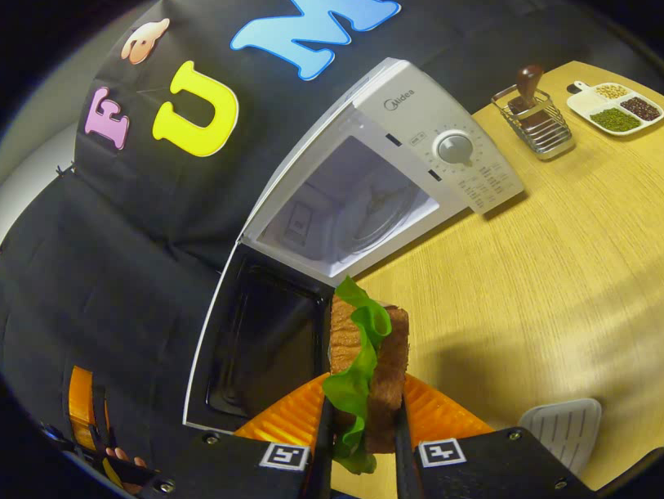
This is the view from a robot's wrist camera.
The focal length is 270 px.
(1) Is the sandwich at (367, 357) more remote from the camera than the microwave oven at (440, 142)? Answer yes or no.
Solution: no
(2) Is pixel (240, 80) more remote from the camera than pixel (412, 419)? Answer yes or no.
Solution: yes
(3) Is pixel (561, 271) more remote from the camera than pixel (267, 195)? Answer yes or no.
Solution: no
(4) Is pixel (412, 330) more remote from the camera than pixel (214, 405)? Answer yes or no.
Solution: yes
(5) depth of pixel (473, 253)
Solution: 12.0 inches
